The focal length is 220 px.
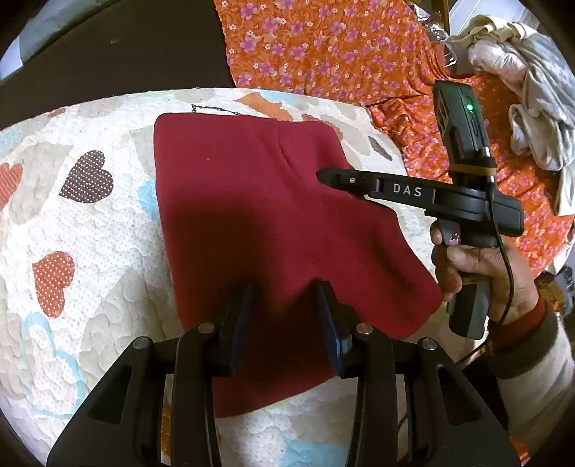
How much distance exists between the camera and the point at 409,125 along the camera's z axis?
0.51m

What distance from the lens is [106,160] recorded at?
18.4 centimetres

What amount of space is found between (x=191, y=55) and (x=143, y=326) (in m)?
0.42

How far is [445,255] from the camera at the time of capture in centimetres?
14.0

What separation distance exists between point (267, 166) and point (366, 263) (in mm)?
115

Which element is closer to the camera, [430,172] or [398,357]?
[398,357]

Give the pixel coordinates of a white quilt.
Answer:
[90, 251]

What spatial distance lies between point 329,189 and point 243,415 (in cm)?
20.1

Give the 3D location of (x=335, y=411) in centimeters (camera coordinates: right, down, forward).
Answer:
(4.6, 15.9, 15.1)

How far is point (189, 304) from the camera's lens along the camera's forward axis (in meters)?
0.12

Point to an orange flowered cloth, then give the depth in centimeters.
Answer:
(323,47), 34.9 centimeters

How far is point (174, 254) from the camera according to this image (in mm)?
130

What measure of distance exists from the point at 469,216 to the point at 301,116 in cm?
37.1

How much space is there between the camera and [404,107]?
1.675 ft

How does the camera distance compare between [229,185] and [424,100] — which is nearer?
[229,185]

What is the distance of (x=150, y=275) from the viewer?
160 millimetres

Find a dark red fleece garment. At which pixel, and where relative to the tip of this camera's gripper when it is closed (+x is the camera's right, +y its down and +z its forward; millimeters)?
[272, 223], offset (-8, -44, 30)

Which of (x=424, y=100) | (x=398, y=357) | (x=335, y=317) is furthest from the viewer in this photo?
(x=424, y=100)

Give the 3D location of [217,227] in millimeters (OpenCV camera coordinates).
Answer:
(-46, -6, 149)

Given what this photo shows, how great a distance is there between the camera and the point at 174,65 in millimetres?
270
